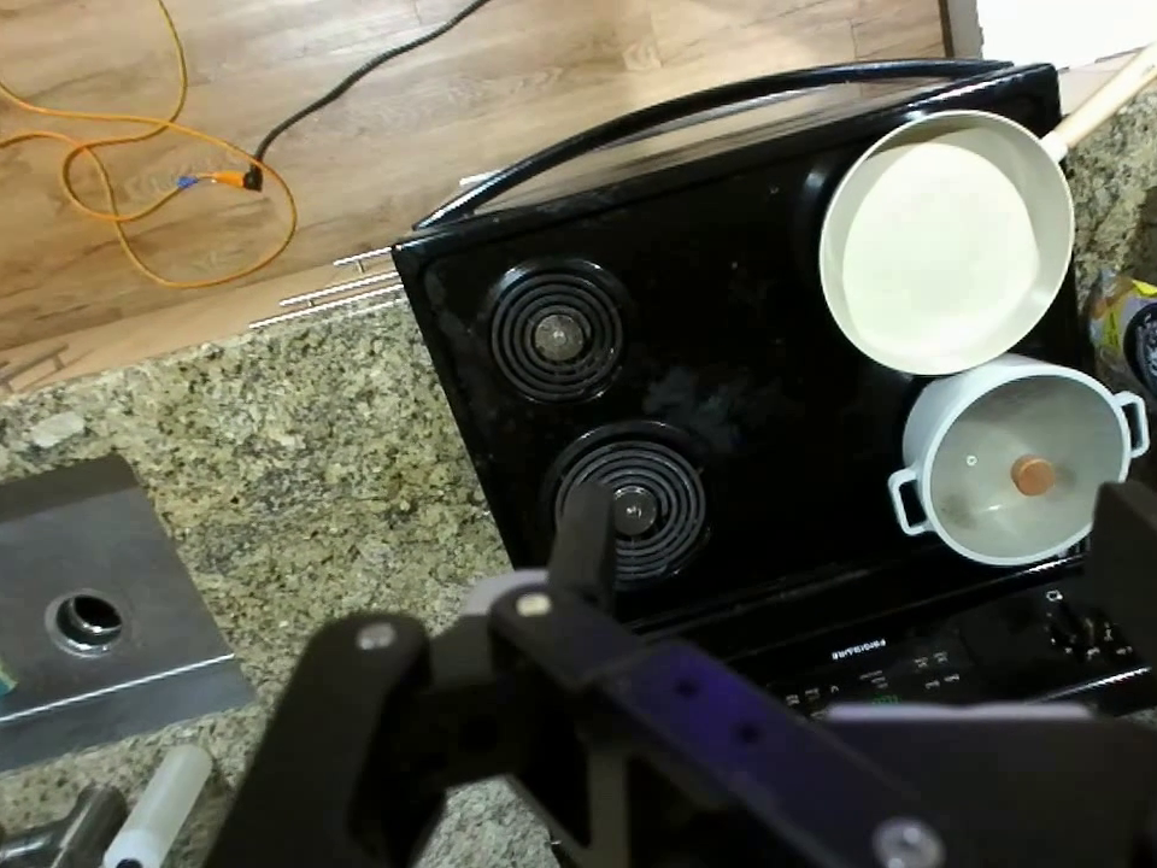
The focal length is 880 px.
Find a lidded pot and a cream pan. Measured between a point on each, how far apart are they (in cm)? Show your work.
Lidded pot: at (979, 482), depth ≈ 103.3 cm
Cream pan: at (943, 254), depth ≈ 100.7 cm
Offset across the image ≈ 26.6 cm
Depth offset = 103.3 - 100.7 = 2.6 cm
Total distance = sqrt(offset across the image^2 + depth offset^2) = sqrt(26.6^2 + 2.6^2) = 26.7 cm
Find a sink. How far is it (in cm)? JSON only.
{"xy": [28, 579], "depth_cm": 117.2}
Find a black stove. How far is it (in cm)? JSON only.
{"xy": [750, 398], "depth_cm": 105.5}
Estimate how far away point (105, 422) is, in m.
1.016
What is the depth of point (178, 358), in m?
1.004
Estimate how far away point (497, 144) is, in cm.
175.1
